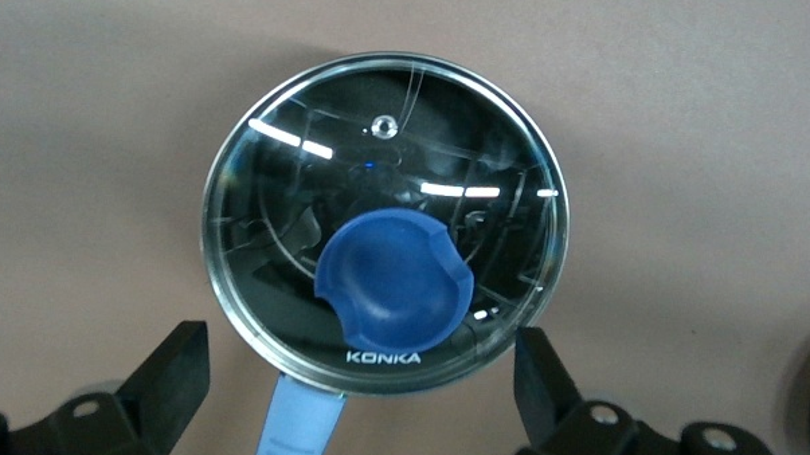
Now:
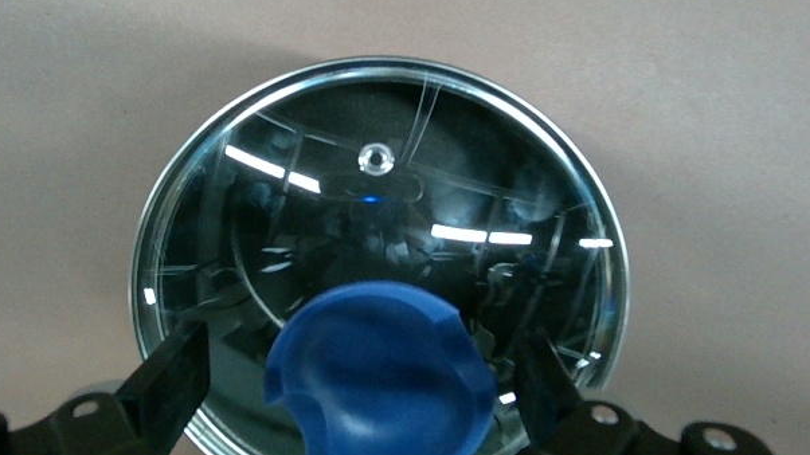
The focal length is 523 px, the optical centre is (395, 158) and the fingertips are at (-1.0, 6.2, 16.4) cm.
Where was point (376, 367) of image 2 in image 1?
[391, 269]
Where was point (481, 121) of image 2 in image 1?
[459, 98]
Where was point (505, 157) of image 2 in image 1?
[477, 125]
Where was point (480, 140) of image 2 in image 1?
[458, 112]
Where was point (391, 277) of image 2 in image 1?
[400, 206]
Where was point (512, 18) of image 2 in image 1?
[483, 13]
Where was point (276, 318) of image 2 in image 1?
[292, 258]
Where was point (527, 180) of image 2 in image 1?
[493, 140]
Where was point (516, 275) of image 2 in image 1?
[487, 221]
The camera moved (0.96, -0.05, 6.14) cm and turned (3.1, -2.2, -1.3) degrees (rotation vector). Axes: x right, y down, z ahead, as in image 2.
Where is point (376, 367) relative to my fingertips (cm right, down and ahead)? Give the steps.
Match in image 1: (391, 269)
Lens distortion: small
Corrected for the turn = (391, 269) rotated by (-3.1, 2.2, 1.3) degrees = (408, 299)
Shift in y = 299 - 367 = -68 px
Pixels from centre = 299 - 158 = 141 px
Depth = (focal length × move down - pixels from centre × move ahead) / shift = (523 × (-0.05) - 141 × 6.14) / (-68) = (-26.15 - 865.74) / (-68) = -891.89 / (-68) = 13.1 cm
Right of the camera = (x - centre x) × depth / focal length = (376 - 395) × 13.1 / 523 = -0.5 cm
Down from the camera = (y - centre y) × depth / focal length = (367 - 158) × 13.1 / 523 = 5.2 cm
From the fingertips = (right, down, depth) - fingertips = (-0.5, 5.2, 13.1) - (-1.0, 6.2, 16.4) = (0.5, -1.0, -3.3) cm
Would the fingertips close on that exact spot? maybe
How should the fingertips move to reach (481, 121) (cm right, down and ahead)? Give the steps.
Match in image 1: (459, 98)
Lens distortion: small
Corrected for the turn = (459, 98) rotated by (-3.1, 2.2, 1.3) degrees = (480, 128)
Shift in y = 128 - 121 = 7 px, too small to triangulate
Estimated depth ≈ 18.9 cm
Right of the camera = (x - centre x) × depth / focal length = (481 - 395) × 18.9 / 523 = 3.1 cm
Down from the camera = (y - centre y) × depth / focal length = (121 - 158) × 18.9 / 523 = -1.3 cm
From the fingertips = (right, down, depth) - fingertips = (3.1, -1.3, 18.9) - (-1.0, 6.2, 16.4) = (4.1, -7.5, 2.5) cm
Would the fingertips close on that exact spot? no
